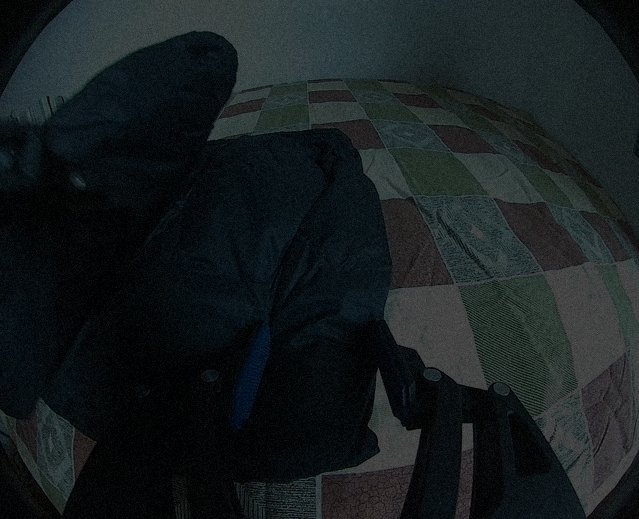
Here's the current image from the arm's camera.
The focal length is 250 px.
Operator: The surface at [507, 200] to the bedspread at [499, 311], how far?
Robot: It comes to 16.0 cm.
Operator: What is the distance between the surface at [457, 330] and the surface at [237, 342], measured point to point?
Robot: ~12.6 cm
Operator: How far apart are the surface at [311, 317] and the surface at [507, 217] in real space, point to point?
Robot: ~22.6 cm
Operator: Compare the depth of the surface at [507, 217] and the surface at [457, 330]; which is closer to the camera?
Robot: The surface at [457, 330] is in front.
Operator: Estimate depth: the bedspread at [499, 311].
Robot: 13.7 cm, roughly.
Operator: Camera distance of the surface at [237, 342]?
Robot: Somewhere near 10.3 cm.
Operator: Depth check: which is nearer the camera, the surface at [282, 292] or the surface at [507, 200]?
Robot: The surface at [282, 292] is nearer the lens.
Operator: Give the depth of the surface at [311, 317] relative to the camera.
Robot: Around 11.4 cm.
